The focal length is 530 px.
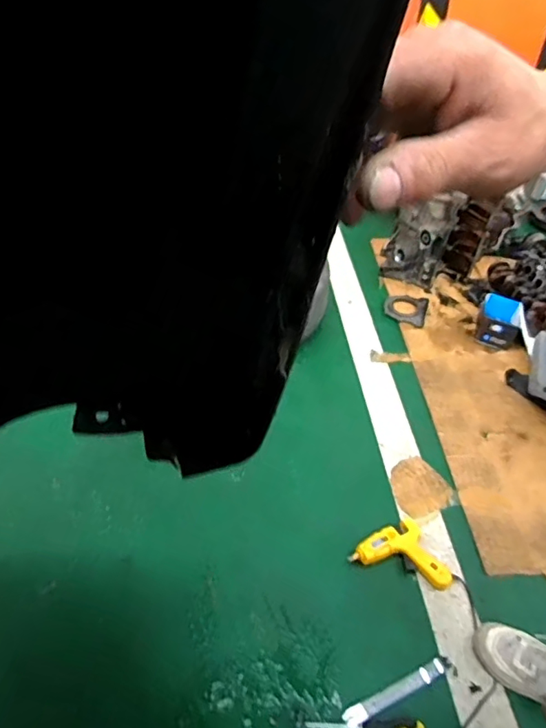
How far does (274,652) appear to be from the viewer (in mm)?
1096

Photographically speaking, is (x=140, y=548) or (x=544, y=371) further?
(x=544, y=371)

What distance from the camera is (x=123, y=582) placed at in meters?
1.239

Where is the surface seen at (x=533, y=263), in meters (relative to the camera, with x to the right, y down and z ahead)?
(0.982, -0.378, 1.991)

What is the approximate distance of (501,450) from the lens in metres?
1.481

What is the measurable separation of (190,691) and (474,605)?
2.054 ft

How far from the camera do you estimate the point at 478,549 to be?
4.146 ft

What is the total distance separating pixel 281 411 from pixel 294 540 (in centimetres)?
34.6

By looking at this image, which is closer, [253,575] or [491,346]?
[253,575]

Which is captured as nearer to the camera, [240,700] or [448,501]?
[240,700]

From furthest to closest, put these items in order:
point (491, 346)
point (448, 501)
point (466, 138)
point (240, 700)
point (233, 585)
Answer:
point (491, 346)
point (448, 501)
point (233, 585)
point (240, 700)
point (466, 138)

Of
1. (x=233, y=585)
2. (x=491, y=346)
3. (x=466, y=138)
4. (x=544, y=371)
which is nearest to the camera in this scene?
(x=466, y=138)

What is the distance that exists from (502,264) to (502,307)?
27.5cm

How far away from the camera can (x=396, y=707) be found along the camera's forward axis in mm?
1019

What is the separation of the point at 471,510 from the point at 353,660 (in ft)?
1.571

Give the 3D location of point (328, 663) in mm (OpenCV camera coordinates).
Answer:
(112, 603, 1085)

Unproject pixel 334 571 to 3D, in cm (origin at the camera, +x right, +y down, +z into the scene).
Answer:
(13.9, 46.4, 120.1)

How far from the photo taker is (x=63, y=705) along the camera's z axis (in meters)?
1.130

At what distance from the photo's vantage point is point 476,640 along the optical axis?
1066 millimetres

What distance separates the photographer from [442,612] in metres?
1.153

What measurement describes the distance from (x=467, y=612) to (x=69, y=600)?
884 mm

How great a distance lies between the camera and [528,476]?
142.9 cm

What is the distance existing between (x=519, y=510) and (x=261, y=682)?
2.487ft
